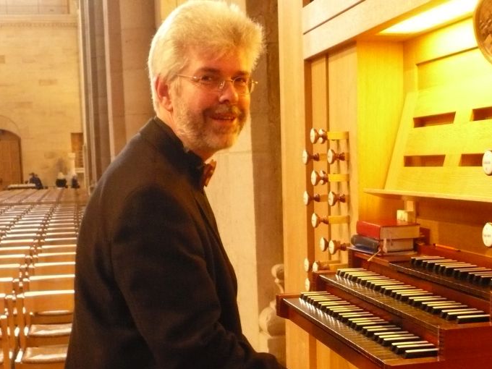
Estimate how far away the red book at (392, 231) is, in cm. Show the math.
Edge pixels: (356, 230), (420, 231)
True size ≈ 21.4 cm
Apparent size = sqrt((420 - 356)^2 + (231 - 230)^2) = 64 px
Focal length ≈ 800 px
Depth = focal length * true size / apparent size = 800 * 21.4 / 64 = 267.5 cm
